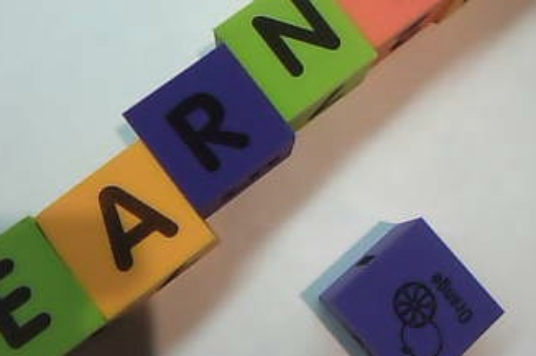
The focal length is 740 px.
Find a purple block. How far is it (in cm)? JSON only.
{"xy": [410, 302], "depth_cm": 29.7}
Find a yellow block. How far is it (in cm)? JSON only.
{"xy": [125, 228], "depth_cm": 28.9}
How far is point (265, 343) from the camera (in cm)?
33.6
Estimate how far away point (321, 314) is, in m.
0.342
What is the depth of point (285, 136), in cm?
30.5
